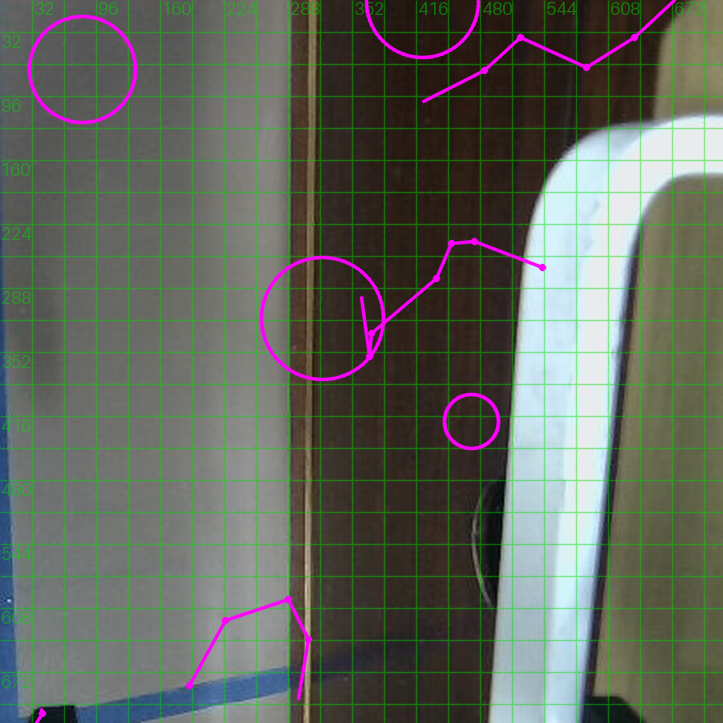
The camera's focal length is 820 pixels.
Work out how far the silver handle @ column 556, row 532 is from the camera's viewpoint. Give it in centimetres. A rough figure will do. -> 12 cm
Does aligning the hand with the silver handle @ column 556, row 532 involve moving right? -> yes
